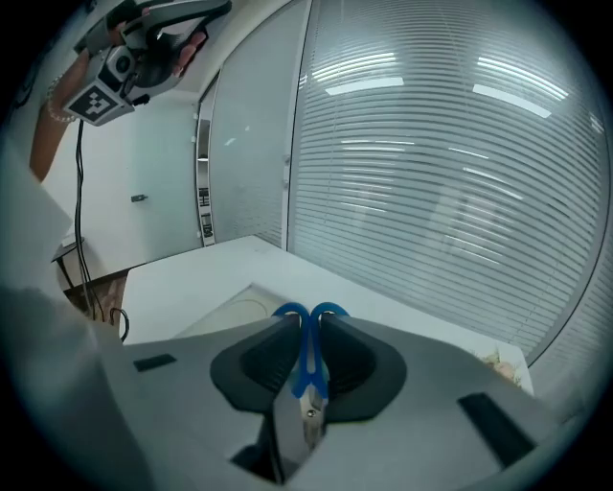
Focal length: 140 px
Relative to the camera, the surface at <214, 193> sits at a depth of 110.2 cm.
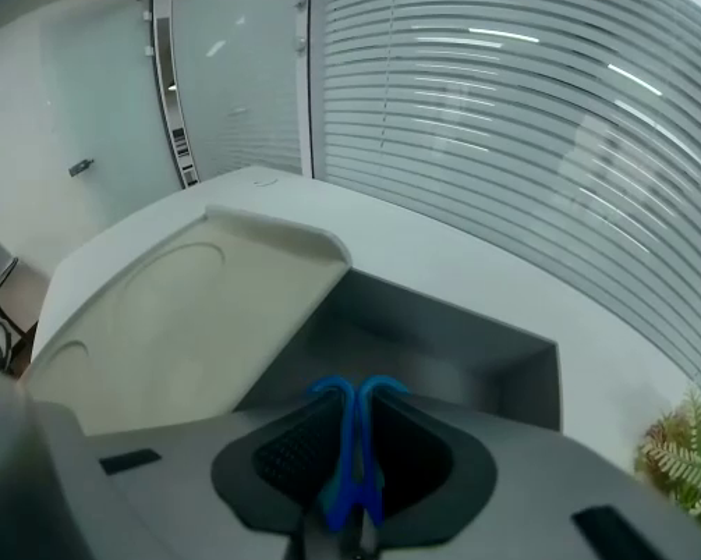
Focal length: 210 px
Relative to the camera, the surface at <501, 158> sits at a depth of 24.9 cm.
